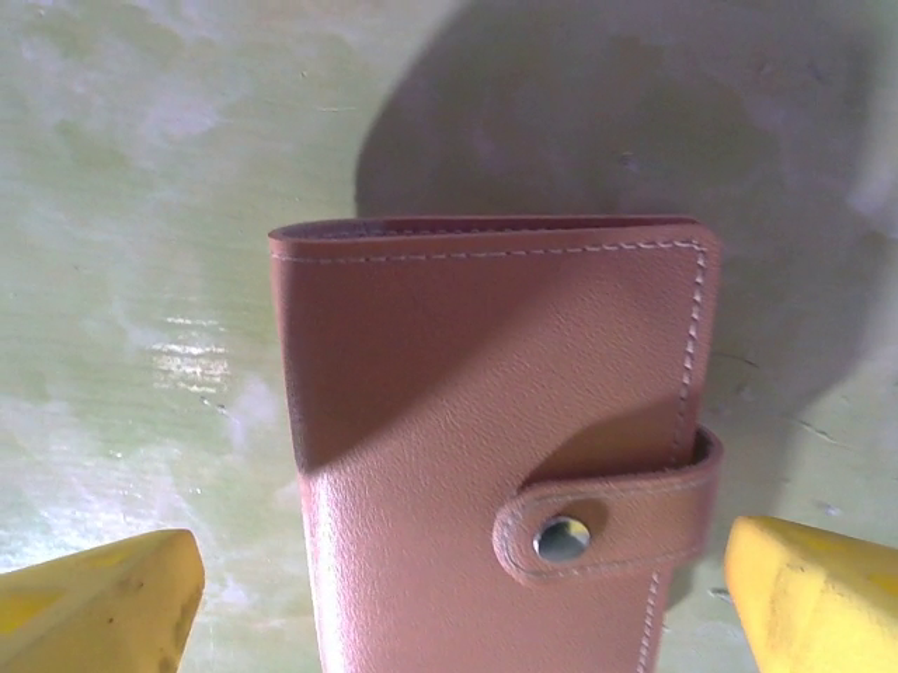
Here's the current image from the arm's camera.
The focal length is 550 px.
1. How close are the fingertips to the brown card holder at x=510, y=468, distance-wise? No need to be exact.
The brown card holder sits 0.02 m from the gripper's fingertips.
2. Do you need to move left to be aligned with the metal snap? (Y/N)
N
